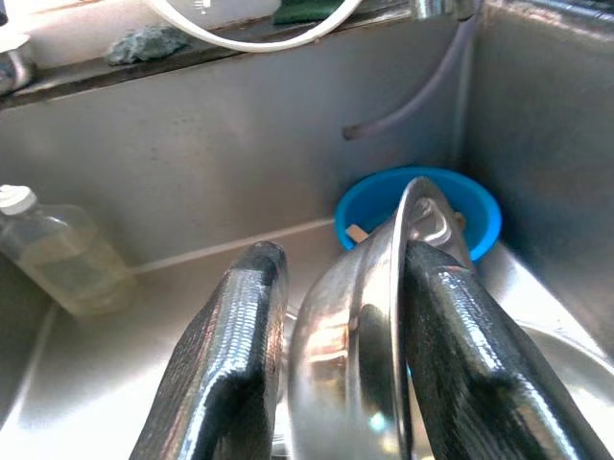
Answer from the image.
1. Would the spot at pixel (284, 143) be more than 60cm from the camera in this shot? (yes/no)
No
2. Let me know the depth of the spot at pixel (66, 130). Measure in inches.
Approximately 13.7in
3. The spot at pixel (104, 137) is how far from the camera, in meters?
Approximately 0.359m
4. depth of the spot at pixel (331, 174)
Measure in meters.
Approximately 0.441m
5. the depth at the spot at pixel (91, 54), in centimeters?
Approximately 36.3cm
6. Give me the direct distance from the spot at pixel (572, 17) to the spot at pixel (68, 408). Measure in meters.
Approximately 0.517m
